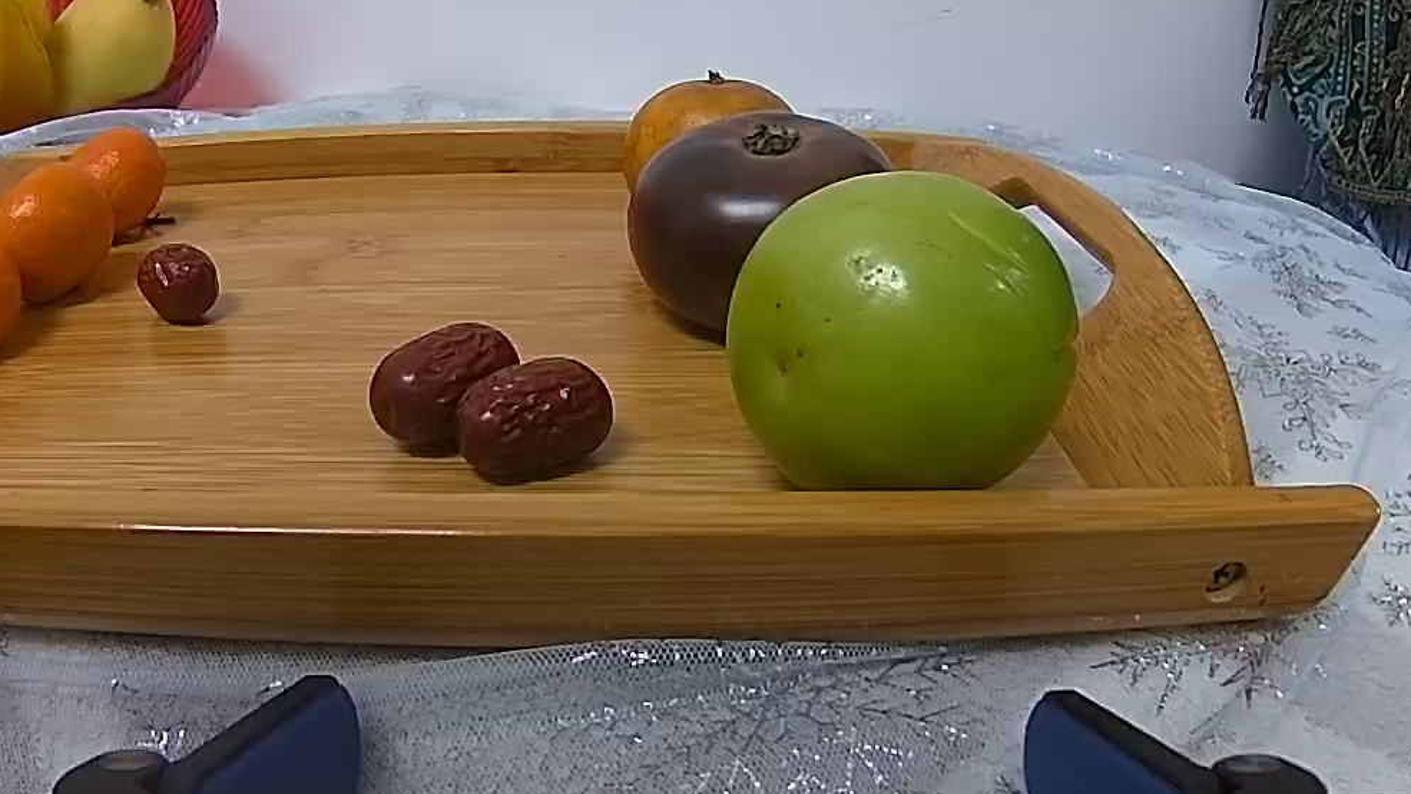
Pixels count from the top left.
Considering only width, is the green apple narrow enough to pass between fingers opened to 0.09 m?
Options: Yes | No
Yes
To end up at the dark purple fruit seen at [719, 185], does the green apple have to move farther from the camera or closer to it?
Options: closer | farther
farther
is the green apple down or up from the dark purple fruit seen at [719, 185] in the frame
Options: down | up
down
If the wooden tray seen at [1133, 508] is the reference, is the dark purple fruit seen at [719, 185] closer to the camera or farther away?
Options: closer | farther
farther
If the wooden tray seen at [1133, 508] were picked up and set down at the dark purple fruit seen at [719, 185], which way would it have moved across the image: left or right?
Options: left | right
left
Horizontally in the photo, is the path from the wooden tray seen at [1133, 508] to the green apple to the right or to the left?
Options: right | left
left
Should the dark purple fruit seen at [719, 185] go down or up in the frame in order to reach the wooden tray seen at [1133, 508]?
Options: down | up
down
